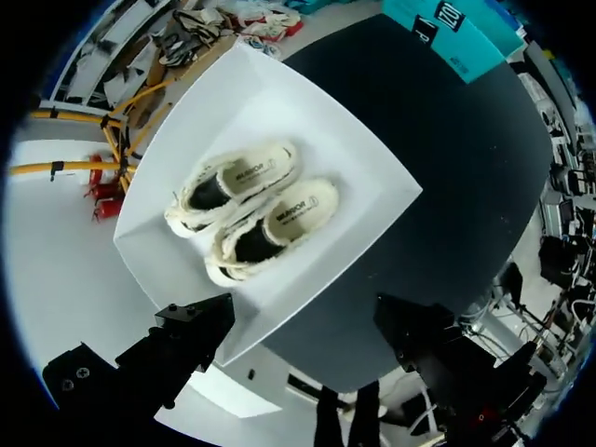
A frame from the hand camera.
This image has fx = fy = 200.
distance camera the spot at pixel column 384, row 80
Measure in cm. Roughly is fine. roughly 27 centimetres
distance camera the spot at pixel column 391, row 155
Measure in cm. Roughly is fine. roughly 17 centimetres
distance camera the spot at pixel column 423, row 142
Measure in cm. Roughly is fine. roughly 28 centimetres
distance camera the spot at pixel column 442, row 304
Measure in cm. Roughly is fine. roughly 33 centimetres
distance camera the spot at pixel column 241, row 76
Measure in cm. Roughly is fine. roughly 22 centimetres
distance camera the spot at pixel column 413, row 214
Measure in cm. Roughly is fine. roughly 31 centimetres
